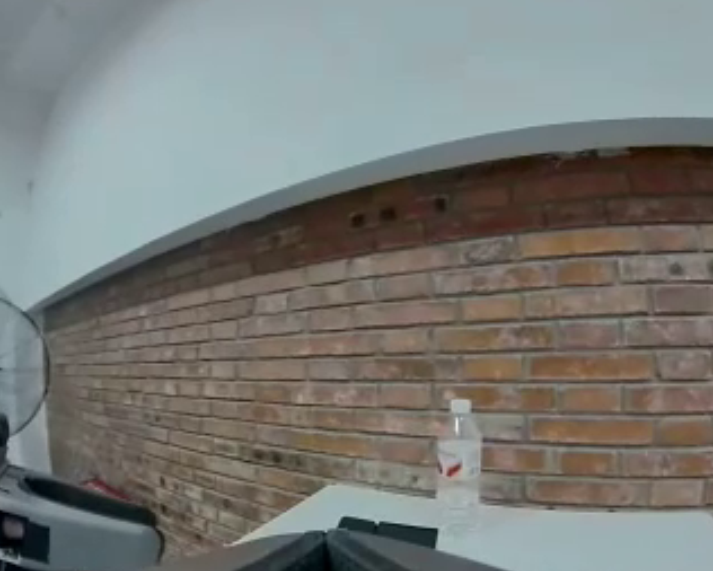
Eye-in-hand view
At what distance from the camera does pixel x=429, y=364 appear? Report lengths in centimeters. Roughly is fine. Reply in plain English. About 69 cm from the camera.
Need the farther of pixel x=48, y=285 and pixel x=472, y=91 from the camera. Reply in plain English. Pixel x=48, y=285, I'd say.
What depth would a depth sensor at the camera report for pixel x=66, y=215? Report lengths in centimeters. Roughly is fine. Reply in plain English. Roughly 141 cm.
I wonder if pixel x=93, y=195 is further away from the camera than pixel x=603, y=118. (Y/N) Y
What distance is there between pixel x=429, y=364 and pixel x=93, y=195? Report lengths in centimeters. Roughly is fine. Reply in plain English. roughly 152 cm
depth from camera for pixel x=574, y=563
Report lengths in centimeters. Roughly is fine. Reply in plain English. 34 cm, roughly.
Measure how far pixel x=66, y=215 and pixel x=472, y=91 are from each other. Report lengths in centimeters. Roughly is fine. Reply in plain English. 183 cm
